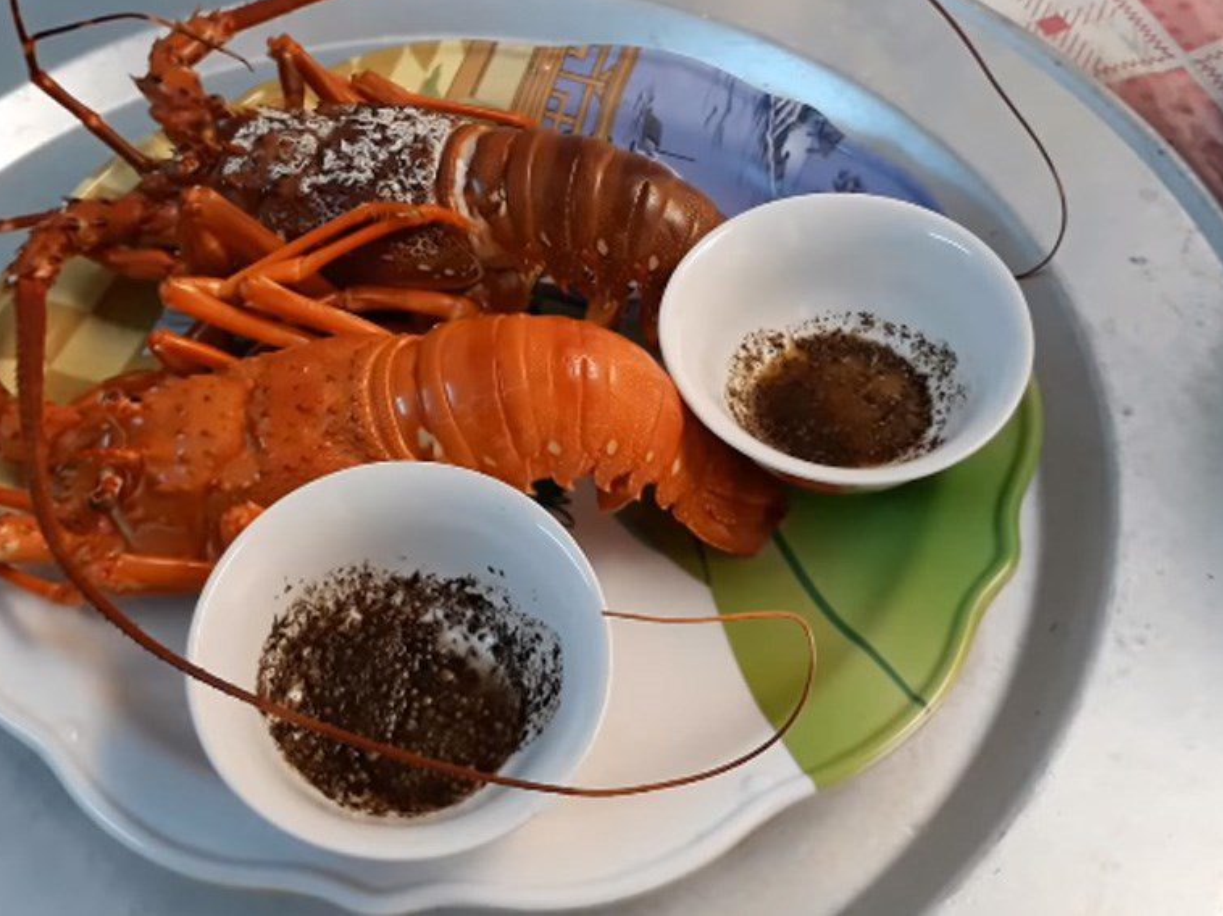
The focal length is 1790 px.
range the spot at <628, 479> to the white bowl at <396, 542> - 2.4 inches
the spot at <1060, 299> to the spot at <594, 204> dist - 5.3 inches
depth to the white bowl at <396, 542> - 17.0 inches
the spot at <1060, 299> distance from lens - 18.9 inches
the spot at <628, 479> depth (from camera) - 17.8 inches
